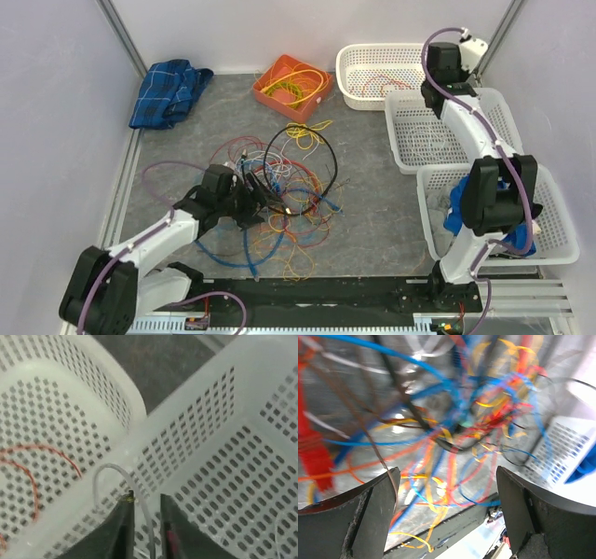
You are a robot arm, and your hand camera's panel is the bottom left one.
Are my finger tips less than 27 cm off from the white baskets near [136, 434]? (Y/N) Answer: Y.
